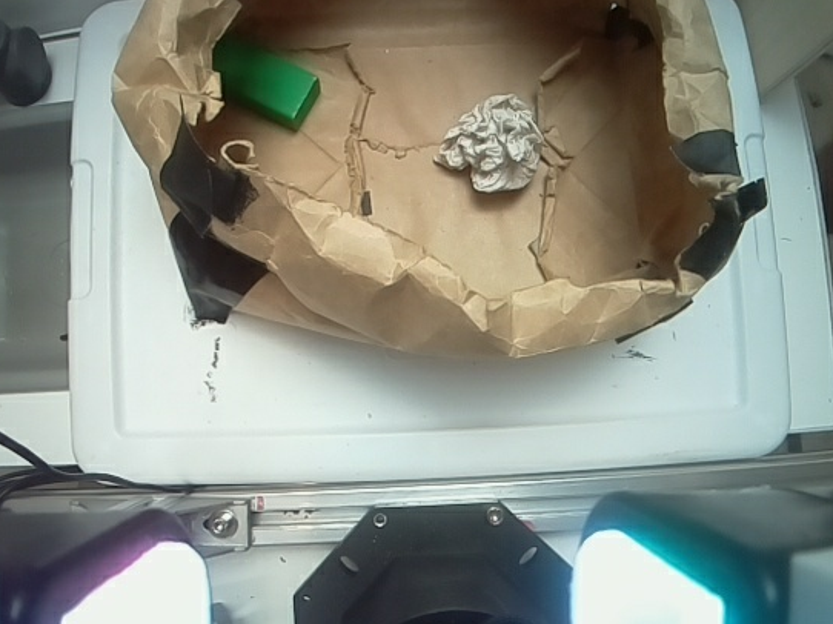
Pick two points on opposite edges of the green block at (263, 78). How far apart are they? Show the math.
Real size ≈ 3.4 cm
Endpoints: (250, 110), (276, 51)
Apparent size = √((276 - 250)² + (110 - 51)²) = 64 px
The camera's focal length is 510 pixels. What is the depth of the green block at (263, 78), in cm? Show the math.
Distance from the camera = focal length × real size / apparent size = 510 × 3.4 / 64 = 27.1 cm
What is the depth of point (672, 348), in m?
0.267
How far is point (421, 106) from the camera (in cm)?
27.1
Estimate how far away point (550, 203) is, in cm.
26.9
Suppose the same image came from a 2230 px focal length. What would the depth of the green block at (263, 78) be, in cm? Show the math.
Distance from the camera = focal length × real size / apparent size = 2230 × 3.4 / 64 = 118.5 cm
